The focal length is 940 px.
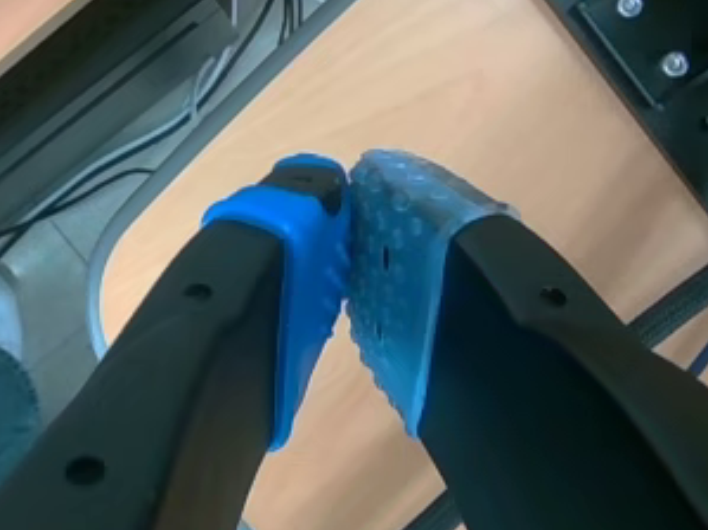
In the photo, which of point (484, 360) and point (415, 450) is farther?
point (415, 450)

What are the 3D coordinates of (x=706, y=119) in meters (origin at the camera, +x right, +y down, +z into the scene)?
(0.142, -0.059, 0.385)

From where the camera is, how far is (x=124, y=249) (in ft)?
1.277

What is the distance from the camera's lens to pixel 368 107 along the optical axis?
38.5 centimetres

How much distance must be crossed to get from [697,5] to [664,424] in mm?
328

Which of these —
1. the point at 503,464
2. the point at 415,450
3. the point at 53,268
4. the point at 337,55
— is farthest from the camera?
the point at 53,268

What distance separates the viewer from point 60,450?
0.071 metres

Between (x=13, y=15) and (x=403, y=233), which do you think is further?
(x=13, y=15)

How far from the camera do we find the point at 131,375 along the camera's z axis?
8.0cm

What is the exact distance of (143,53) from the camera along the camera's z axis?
0.572m

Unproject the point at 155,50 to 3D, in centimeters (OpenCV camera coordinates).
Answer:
(-12.9, -13.9, 58.7)

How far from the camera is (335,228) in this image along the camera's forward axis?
12.2cm

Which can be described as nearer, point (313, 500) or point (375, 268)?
point (375, 268)

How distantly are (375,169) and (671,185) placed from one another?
301 millimetres

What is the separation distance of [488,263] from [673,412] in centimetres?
2.7

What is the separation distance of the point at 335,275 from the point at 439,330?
0.022m

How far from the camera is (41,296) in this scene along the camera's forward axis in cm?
111.5

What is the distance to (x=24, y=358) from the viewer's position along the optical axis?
1124 millimetres

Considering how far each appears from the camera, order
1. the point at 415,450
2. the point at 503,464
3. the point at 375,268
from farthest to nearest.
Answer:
the point at 415,450 → the point at 375,268 → the point at 503,464

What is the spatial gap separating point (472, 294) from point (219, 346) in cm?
2.9

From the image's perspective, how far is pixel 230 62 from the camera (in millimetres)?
1036

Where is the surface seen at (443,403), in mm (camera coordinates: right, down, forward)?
(10, 16, 112)
